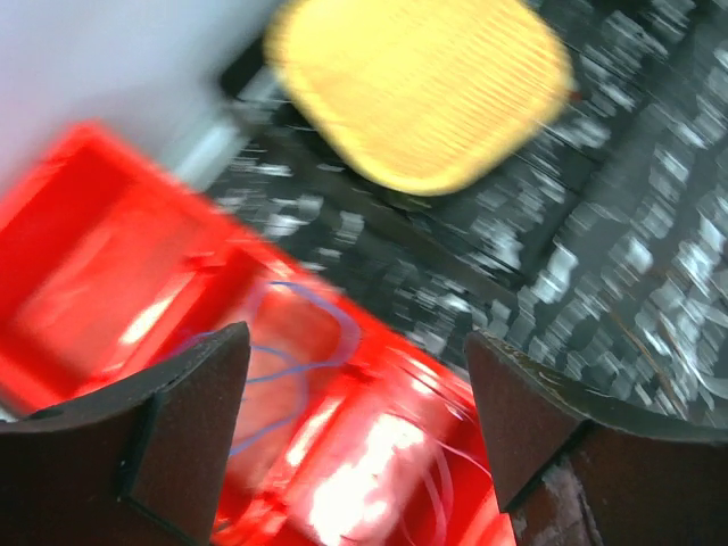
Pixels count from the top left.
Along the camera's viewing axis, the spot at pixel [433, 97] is 35.3 centimetres out.
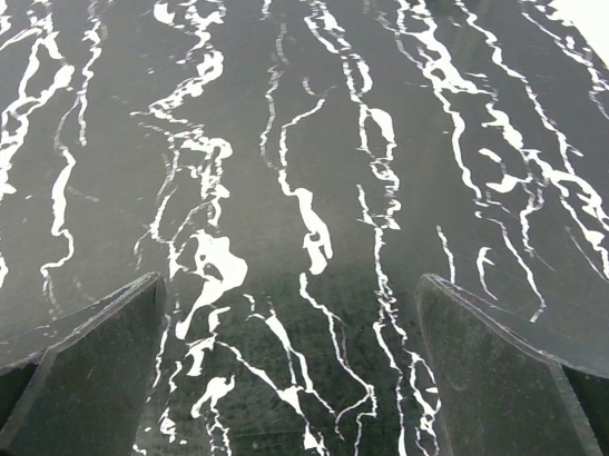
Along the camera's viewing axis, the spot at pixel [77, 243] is 23.8 centimetres out.
